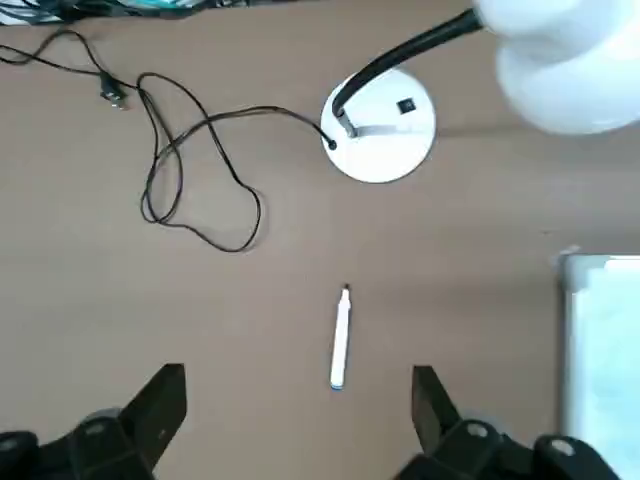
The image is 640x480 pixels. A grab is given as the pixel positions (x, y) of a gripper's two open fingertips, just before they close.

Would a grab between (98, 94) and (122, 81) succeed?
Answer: Yes

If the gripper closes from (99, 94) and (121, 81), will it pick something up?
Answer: Yes

